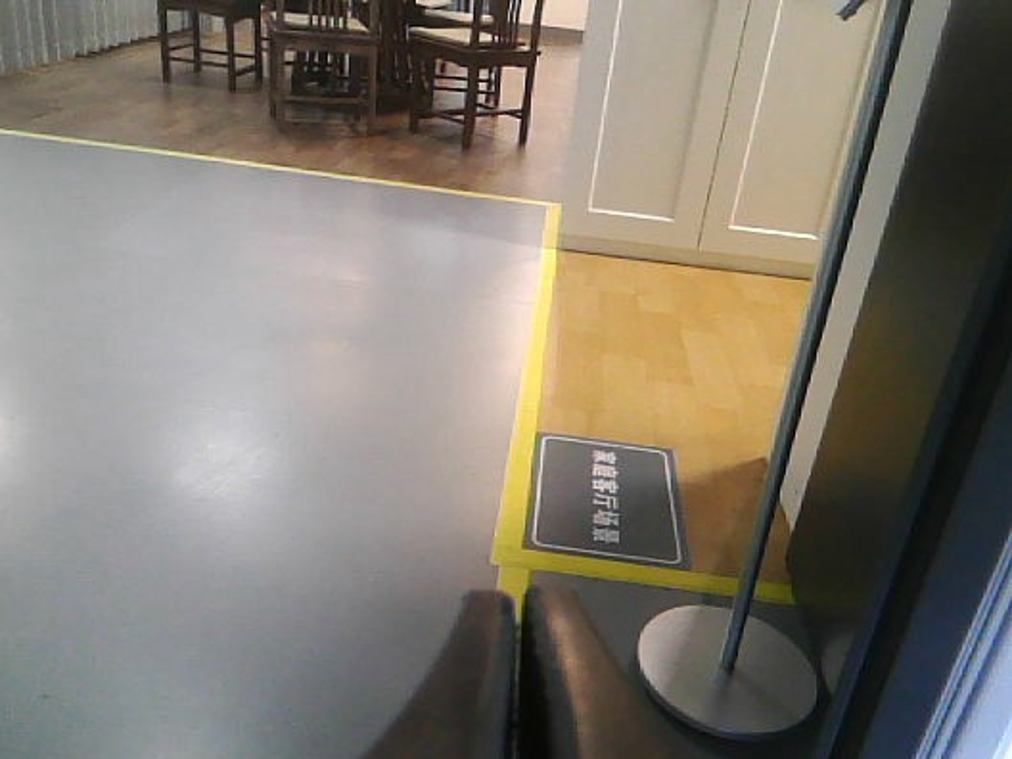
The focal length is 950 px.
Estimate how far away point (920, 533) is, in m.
0.611
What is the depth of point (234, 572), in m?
1.575
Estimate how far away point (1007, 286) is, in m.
0.534
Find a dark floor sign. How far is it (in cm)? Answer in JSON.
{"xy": [606, 503], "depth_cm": 187.6}
